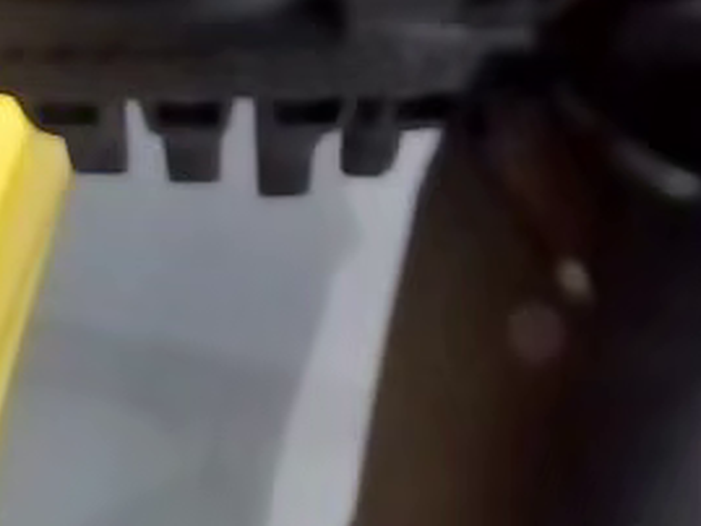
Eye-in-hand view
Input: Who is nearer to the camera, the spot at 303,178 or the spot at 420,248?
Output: the spot at 420,248
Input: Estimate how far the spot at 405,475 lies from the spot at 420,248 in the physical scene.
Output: 1.9 cm
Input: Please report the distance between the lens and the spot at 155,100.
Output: 6.9 cm
